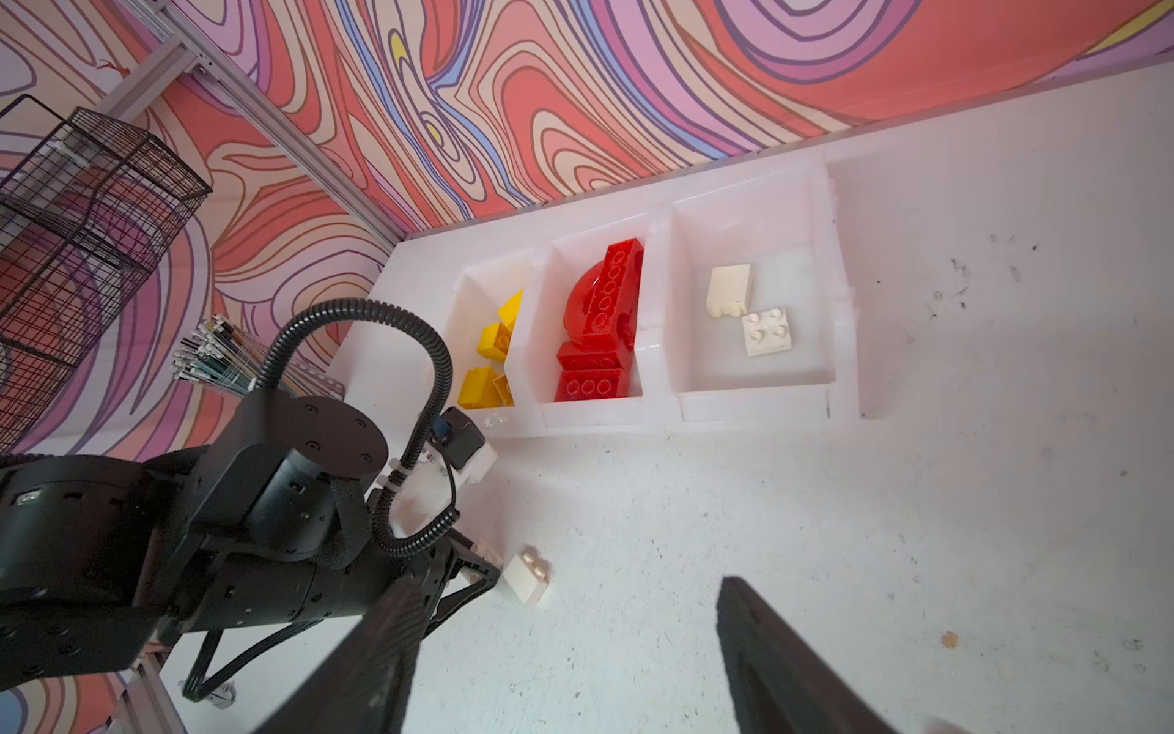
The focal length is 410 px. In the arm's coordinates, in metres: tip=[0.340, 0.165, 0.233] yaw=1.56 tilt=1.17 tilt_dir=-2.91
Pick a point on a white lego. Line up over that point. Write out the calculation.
White lego: pixel (764, 327)
Where the gripper would land: (737, 656)
Gap right in the image ≈ 0.076 m
Gap up in the image ≈ 0.202 m
Image right, in the arm's axes = (cos(yaw), sin(yaw)) = (cos(1.56), sin(1.56)) = (0.011, 1.000)
Image up, in the arm's axes = (-sin(yaw), cos(yaw)) = (-1.000, 0.011)
Move = gap right × image right + gap up × image up = 0.076 × (0.011, 1.000) + 0.202 × (-1.000, 0.011) = (-0.201, 0.078) m
Target = tip + move = (0.340, 0.165) + (-0.201, 0.078) = (0.139, 0.243) m
Distance to move = √((-0.201)² + 0.078²) = 0.216 m
Already lined up (within 0.02 m)? 0.216 ≥ 0.02, so no
